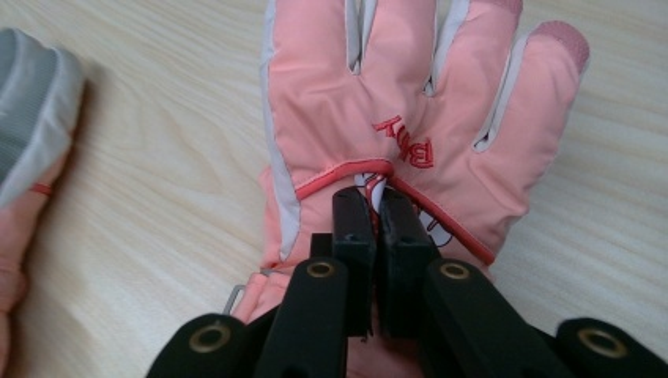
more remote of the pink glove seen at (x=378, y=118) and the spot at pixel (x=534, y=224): spot at pixel (x=534, y=224)
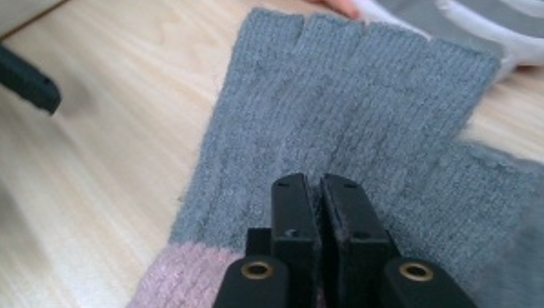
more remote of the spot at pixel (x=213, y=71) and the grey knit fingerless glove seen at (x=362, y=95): spot at pixel (x=213, y=71)
